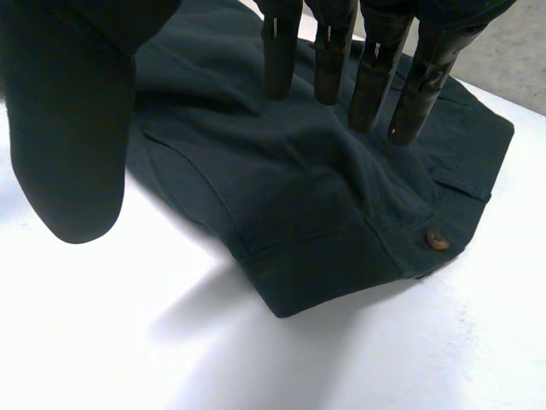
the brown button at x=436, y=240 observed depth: 0.243 m.
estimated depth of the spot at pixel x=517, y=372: 0.196 m.
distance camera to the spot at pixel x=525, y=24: 0.559 m.
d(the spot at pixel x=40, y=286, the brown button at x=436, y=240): 0.257 m.
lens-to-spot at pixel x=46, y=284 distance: 0.189 m.
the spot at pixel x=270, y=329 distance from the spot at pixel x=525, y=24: 0.675 m.
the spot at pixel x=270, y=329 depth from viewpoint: 0.189 m.
